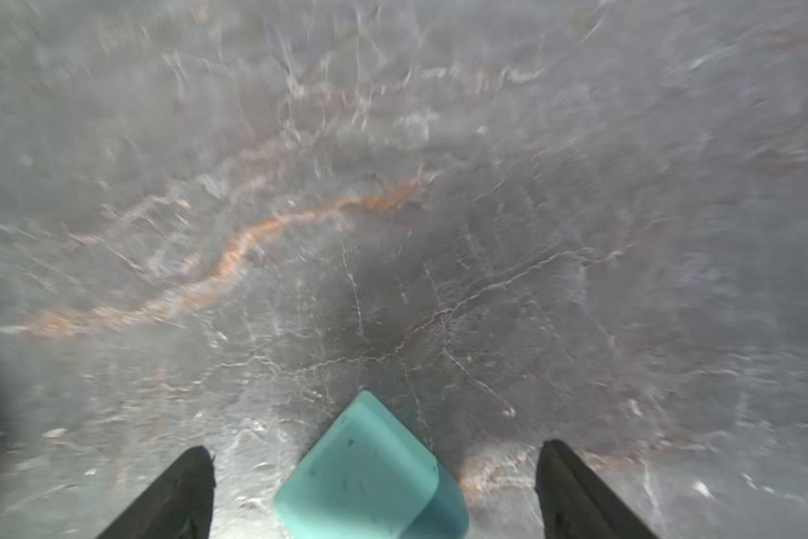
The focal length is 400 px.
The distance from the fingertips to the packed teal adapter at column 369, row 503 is 2 cm.
